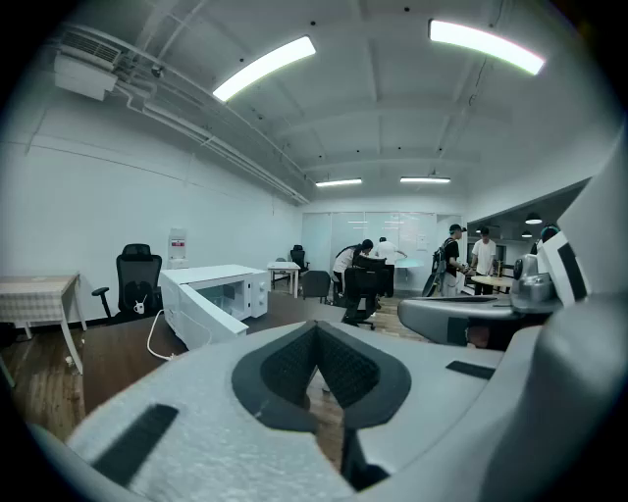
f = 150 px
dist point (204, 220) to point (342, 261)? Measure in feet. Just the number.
8.2
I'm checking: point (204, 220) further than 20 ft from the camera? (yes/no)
no
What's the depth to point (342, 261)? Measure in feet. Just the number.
7.6
